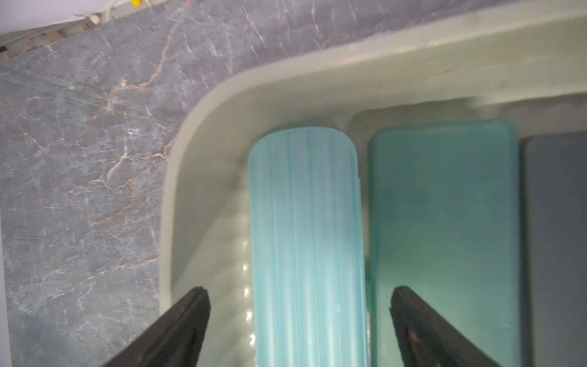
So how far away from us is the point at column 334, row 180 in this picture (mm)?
127
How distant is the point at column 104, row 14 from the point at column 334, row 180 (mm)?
305
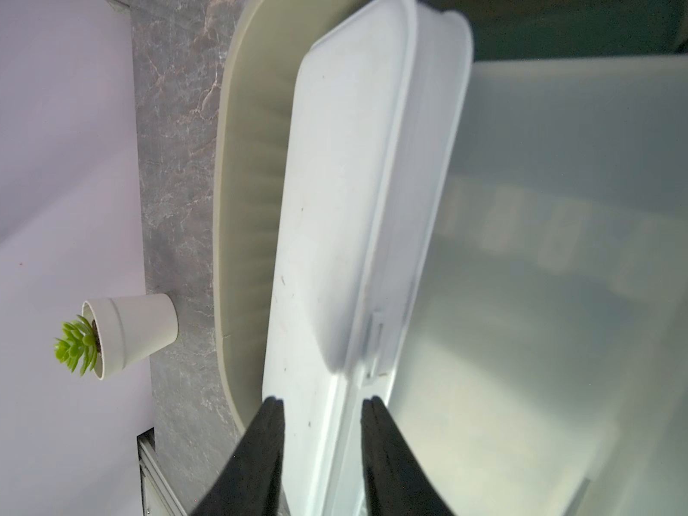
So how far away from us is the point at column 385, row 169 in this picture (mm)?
79
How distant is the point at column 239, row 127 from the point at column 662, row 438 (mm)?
205
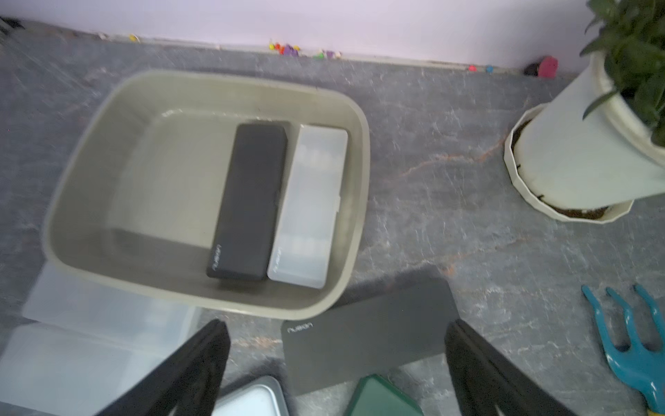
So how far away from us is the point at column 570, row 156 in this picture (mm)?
248
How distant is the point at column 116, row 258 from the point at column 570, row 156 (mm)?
534
